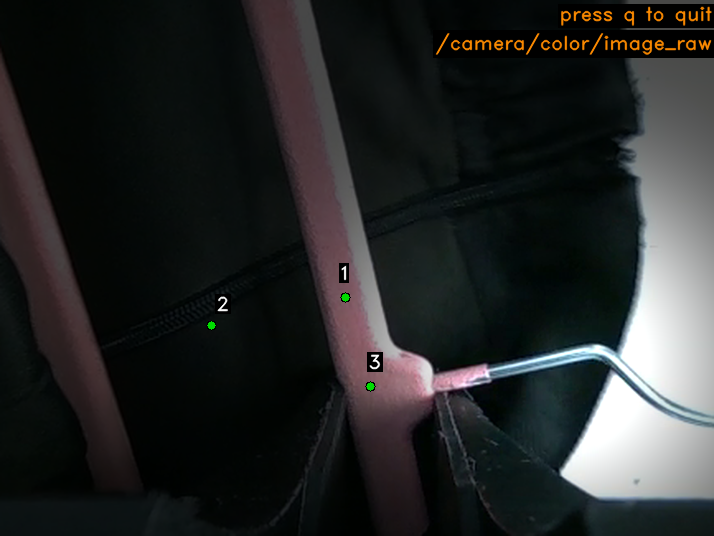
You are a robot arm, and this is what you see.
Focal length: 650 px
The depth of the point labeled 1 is twelve centimetres.
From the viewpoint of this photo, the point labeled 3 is twelve centimetres away.
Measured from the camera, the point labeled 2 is thirteen centimetres away.
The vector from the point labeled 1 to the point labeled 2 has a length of three centimetres.
